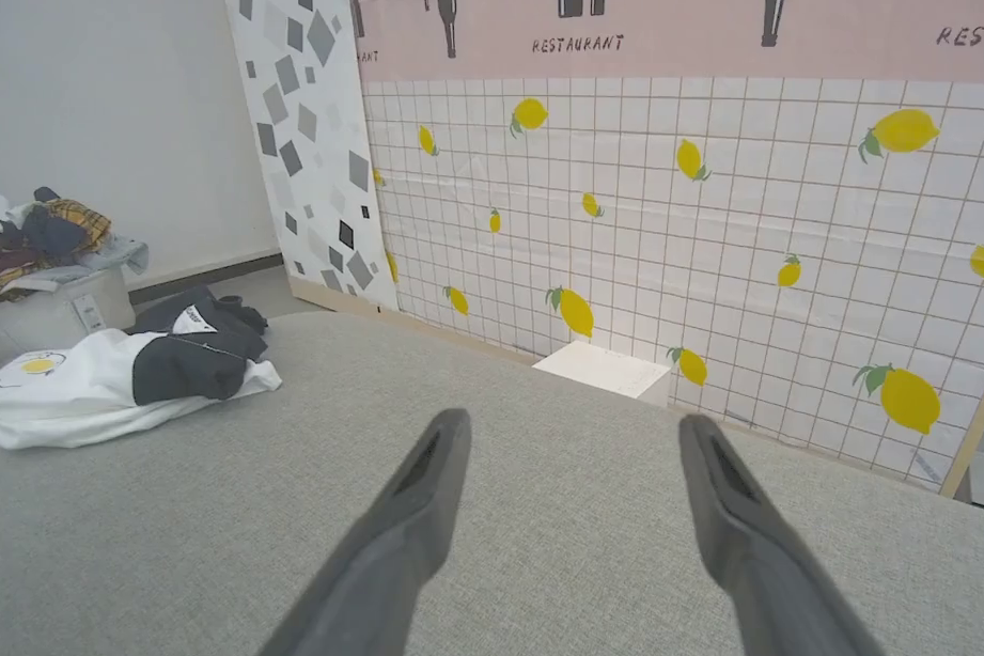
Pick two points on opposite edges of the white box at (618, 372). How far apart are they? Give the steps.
Real size ≈ 22.2 cm
Edge pixels: (554, 353), (669, 388)
Size in the image = √((669 − 554)² + (388 − 353)²) = 120 px
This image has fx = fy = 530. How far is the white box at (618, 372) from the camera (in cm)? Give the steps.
Depth = focal length × real size ÷ size in the image = 530 × 22.2 ÷ 120 = 98.0 cm
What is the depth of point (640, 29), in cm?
74.7
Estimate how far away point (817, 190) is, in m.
0.70
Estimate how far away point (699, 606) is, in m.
0.26
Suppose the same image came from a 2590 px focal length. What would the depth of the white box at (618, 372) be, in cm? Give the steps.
Depth = focal length × real size ÷ size in the image = 2590 × 22.2 ÷ 120 = 479.1 cm
